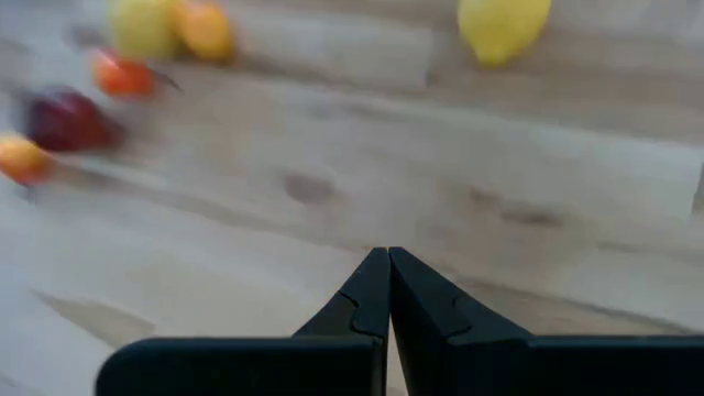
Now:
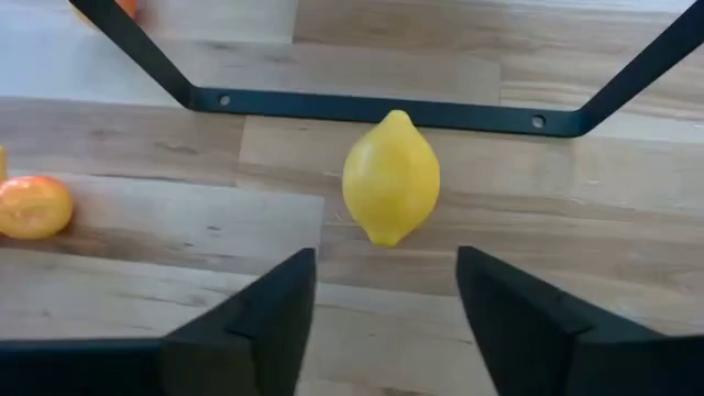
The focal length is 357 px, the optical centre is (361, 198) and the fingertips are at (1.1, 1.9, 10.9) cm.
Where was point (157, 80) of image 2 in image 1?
out of view
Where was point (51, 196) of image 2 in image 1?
[217, 24]
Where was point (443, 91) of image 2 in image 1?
out of view
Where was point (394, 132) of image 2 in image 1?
out of view
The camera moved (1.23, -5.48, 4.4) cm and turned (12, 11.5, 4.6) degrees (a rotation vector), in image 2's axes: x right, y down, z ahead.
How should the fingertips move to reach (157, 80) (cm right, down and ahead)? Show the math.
In image 1: out of view, so can't triangulate
Depth by eye ≈ 17.2 cm
Right of the camera = (x - centre x) · depth / focal length = (157 - 361) · 17.2 / 357 = -9.8 cm
Down from the camera = (y - centre y) · depth / focal length = (80 - 198) · 17.2 / 357 = -5.7 cm
Offset = (right, down, depth) - fingertips = (-9.8, -5.7, 17.2) - (1.1, 1.9, 10.9) = (-10.9, -7.6, 6.3) cm
Between the fingers? no
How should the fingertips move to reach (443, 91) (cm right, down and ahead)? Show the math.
In image 1: out of view, so can't triangulate
Depth by eye ≈ 19.5 cm
Right of the camera = (x - centre x) · depth / focal length = (443 - 361) · 19.5 / 357 = 4.5 cm
Down from the camera = (y - centre y) · depth / focal length = (91 - 198) · 19.5 / 357 = -5.8 cm
Offset = (right, down, depth) - fingertips = (4.5, -5.8, 19.5) - (1.1, 1.9, 10.9) = (3.4, -7.7, 8.6) cm
Between the fingers? no
